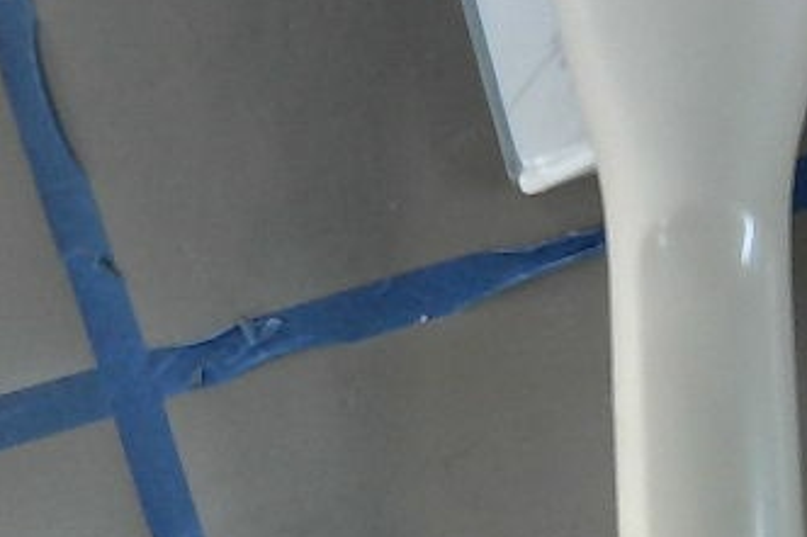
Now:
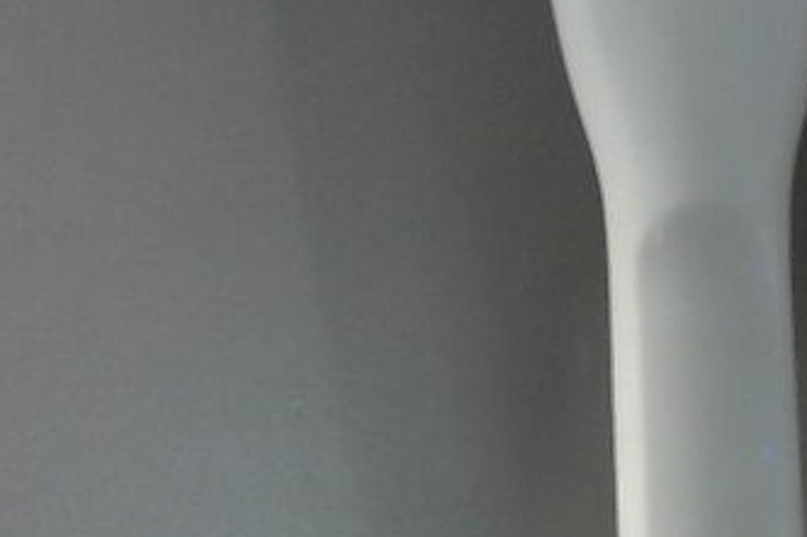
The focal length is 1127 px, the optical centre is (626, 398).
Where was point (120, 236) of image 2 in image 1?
out of view
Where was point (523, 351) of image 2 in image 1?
out of view
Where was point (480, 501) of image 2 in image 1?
out of view
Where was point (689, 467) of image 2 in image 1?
moved
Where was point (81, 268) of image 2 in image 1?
out of view
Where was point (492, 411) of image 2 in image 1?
out of view
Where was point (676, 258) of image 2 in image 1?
moved
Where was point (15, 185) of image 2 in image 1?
out of view
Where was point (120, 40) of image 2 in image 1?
out of view
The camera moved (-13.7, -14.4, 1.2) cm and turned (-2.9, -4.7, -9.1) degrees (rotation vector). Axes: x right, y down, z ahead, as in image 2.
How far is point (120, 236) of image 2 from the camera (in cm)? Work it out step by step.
In image 1: out of view, so can't triangulate
Depth by eye ≈ 21.6 cm
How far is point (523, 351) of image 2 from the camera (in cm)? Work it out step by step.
In image 1: out of view, so can't triangulate
Depth by eye ≈ 21.0 cm
